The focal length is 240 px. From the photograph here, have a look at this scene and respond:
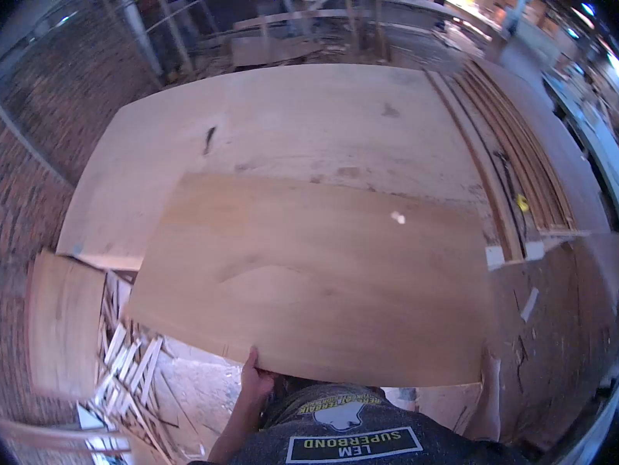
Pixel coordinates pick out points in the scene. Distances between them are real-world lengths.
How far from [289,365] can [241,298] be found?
22.7 cm

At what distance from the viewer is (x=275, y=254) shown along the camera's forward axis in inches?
27.17

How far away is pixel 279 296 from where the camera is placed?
0.63 m

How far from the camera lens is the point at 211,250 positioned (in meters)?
0.70

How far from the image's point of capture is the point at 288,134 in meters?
0.92

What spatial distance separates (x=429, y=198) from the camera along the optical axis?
30.68 inches

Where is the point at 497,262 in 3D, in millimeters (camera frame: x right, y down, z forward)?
(660, 104, 640)

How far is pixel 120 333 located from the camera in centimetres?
119.7

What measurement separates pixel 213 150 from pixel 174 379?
4.711 feet

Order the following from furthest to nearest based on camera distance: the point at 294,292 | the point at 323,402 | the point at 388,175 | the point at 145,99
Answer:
the point at 145,99 > the point at 388,175 > the point at 294,292 > the point at 323,402

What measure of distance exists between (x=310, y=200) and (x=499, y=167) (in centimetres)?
90.9

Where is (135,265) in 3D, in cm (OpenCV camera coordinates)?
(-63.5, 11.9, 69.8)

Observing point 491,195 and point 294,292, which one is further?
point 491,195

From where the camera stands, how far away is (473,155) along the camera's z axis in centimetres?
86.5

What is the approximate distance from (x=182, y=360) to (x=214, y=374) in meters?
0.25

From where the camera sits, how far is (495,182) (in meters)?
0.79

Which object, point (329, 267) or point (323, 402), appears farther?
point (329, 267)

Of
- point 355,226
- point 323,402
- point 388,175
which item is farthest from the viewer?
point 388,175

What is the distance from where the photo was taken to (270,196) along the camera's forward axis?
2.629ft

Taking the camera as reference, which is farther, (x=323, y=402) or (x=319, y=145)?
(x=319, y=145)

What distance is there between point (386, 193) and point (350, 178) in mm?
140

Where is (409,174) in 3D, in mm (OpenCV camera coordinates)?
(379, -220, 830)

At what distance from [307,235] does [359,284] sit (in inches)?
8.32
